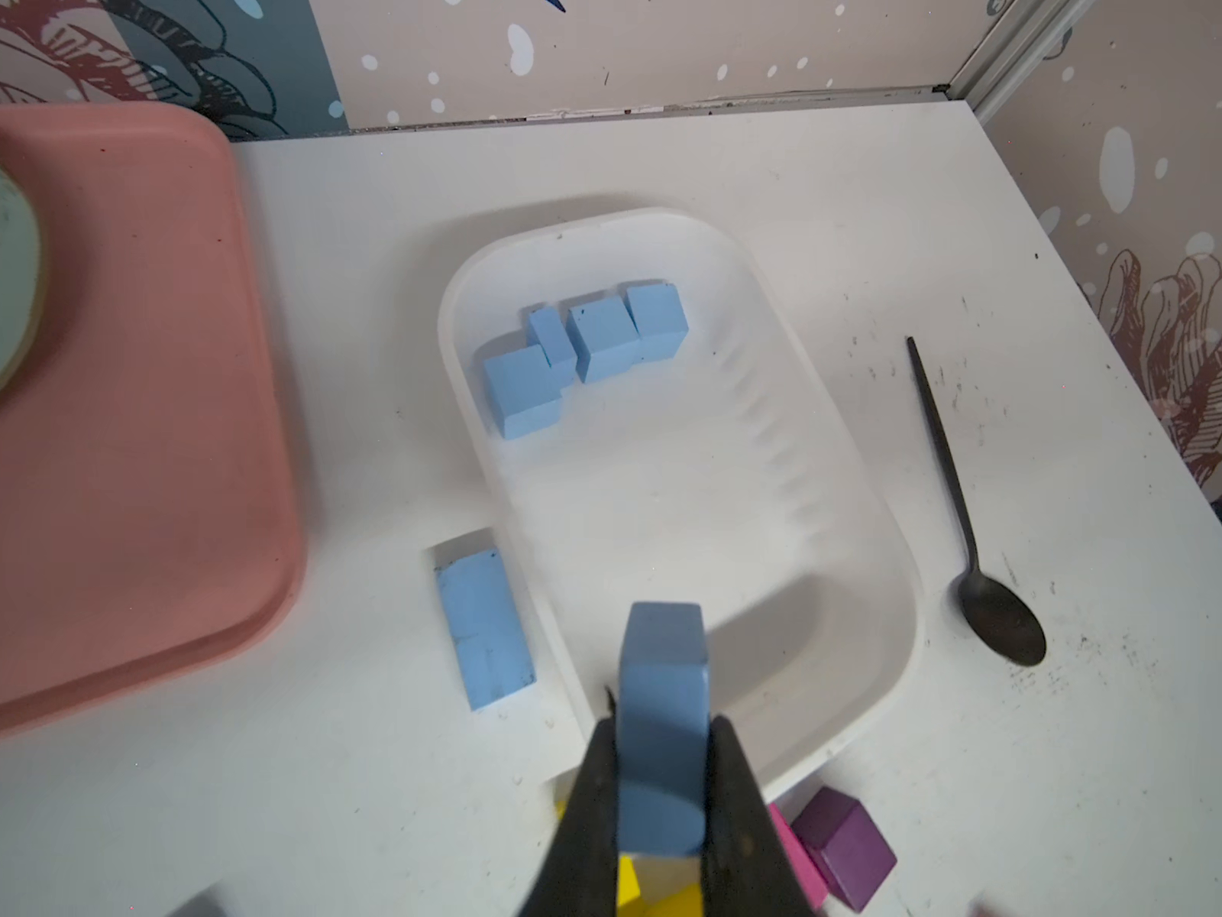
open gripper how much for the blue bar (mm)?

It's about 29 millimeters across.

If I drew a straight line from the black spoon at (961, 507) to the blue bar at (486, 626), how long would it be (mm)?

It's about 292 millimeters.

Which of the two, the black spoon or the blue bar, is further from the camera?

I'd go with the black spoon.

